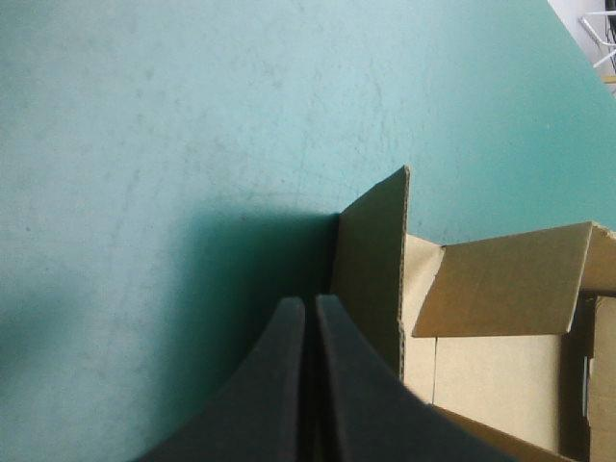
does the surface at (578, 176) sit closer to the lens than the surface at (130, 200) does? No
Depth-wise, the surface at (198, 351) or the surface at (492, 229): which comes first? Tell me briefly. The surface at (198, 351) is closest.
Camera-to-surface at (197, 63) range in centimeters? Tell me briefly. The surface at (197, 63) sits about 21.6 cm away.
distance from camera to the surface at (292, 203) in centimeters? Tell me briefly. Approximately 24.9 cm.
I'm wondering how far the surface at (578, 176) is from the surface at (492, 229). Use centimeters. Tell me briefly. Estimated: 22.4 cm.
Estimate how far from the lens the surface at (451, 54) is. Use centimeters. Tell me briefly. Looks like 38.1 cm.
